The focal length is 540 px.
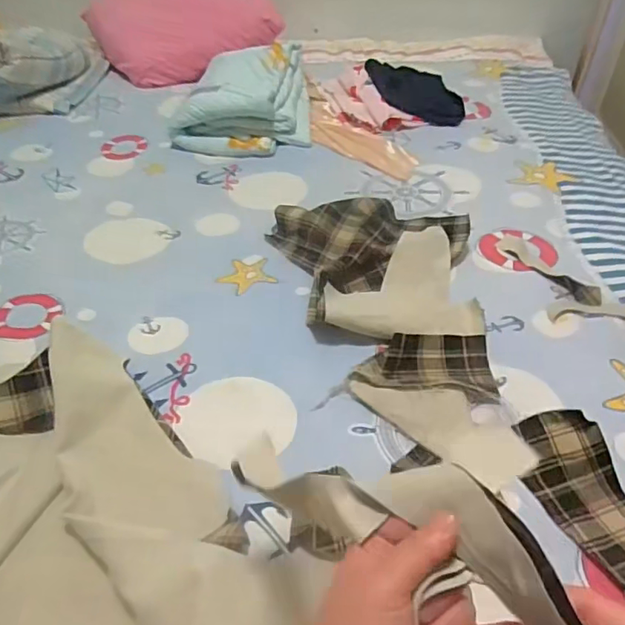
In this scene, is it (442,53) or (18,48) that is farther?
(442,53)

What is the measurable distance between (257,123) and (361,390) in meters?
0.759

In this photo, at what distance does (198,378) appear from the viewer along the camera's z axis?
2.501 ft

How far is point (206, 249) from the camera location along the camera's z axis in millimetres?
961

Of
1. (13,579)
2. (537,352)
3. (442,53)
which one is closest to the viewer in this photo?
(13,579)

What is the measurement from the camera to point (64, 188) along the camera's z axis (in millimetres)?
1128

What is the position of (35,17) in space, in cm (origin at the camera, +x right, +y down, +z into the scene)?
(-98.5, -104.9, 191.2)

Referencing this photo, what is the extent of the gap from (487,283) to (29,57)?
1.180 metres

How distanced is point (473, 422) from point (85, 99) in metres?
1.302

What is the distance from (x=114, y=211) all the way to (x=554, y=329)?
82.1cm

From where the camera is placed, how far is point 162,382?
29.67 inches

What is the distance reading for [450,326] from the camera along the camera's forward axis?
2.591 ft

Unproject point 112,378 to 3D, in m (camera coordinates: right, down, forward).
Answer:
(-0.264, 0.087, 0.711)

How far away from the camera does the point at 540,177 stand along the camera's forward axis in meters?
1.135

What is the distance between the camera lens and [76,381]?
27.21 inches

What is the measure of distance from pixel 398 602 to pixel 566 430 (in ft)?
1.481

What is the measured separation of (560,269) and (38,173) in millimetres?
1078

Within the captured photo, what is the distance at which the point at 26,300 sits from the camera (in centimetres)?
86.7

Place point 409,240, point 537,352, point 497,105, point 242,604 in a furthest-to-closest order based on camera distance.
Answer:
point 497,105
point 409,240
point 537,352
point 242,604

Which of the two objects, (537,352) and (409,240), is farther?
(409,240)

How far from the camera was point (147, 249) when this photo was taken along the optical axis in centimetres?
96.3

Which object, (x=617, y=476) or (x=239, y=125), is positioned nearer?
(x=617, y=476)

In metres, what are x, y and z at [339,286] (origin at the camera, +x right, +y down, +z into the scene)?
(0.044, -0.041, 0.869)
